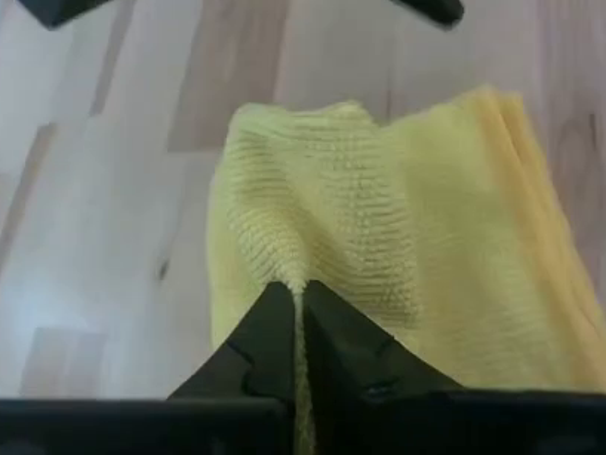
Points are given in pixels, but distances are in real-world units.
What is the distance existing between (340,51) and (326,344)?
13.1 cm

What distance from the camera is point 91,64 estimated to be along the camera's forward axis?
0.233m

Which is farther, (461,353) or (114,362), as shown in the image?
(114,362)

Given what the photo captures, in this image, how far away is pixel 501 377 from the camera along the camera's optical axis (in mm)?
121

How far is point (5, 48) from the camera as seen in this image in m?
0.273

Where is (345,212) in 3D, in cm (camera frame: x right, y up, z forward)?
(1.1, 0.4, 12.8)

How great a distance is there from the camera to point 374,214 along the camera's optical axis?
0.421ft

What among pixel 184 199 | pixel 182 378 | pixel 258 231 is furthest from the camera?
pixel 184 199

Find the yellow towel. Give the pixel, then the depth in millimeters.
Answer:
(286, 263), 115 millimeters

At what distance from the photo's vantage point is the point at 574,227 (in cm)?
13.0

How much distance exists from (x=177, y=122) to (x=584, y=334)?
15.4 cm

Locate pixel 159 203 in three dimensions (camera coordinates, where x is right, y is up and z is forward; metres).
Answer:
(-0.056, 0.009, 0.182)

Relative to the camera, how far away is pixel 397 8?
17.6cm

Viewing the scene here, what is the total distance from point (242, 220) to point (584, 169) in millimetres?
90

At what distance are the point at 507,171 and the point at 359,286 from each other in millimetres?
52

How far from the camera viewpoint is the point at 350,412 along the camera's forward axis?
67 mm

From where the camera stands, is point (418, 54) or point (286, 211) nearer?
point (286, 211)

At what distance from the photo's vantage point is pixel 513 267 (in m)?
0.129
